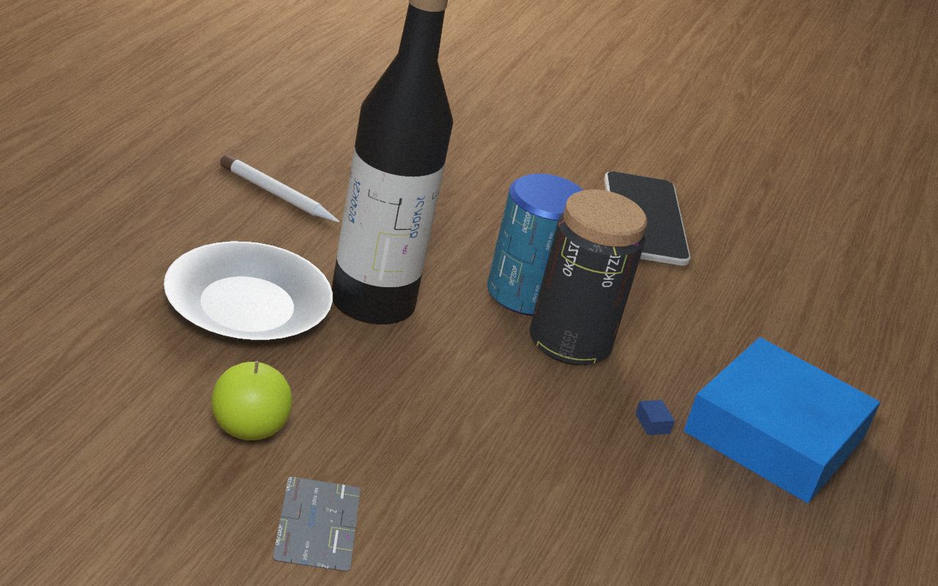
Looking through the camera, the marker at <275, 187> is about 136cm away.
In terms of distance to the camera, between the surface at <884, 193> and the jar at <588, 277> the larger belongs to the surface at <884, 193>.
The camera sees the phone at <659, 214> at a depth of 147cm.
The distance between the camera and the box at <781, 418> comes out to 116cm.
